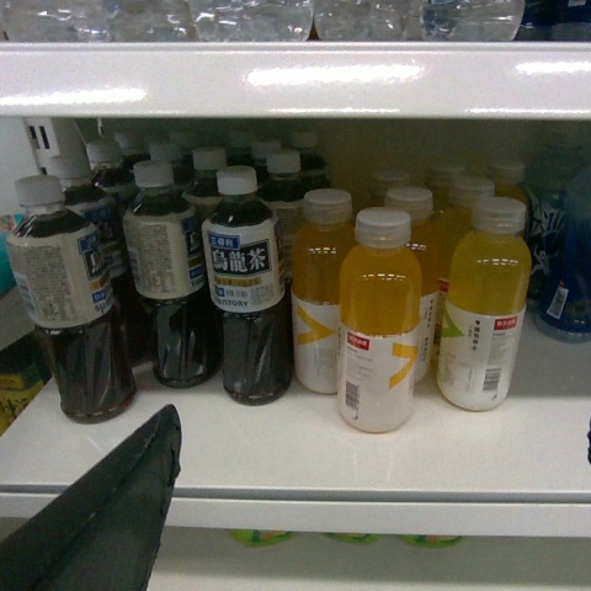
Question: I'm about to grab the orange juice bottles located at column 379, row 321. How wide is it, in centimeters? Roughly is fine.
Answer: around 6 cm

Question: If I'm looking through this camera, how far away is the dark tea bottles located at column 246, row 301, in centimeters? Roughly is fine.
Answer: around 40 cm

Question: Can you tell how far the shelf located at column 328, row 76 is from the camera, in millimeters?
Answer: around 222 mm

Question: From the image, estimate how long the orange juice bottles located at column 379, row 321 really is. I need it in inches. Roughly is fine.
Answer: around 7 in

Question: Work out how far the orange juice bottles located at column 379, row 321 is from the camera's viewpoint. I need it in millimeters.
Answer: around 366 mm

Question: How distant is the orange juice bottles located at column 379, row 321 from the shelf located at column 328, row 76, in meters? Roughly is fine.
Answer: around 0.19 m

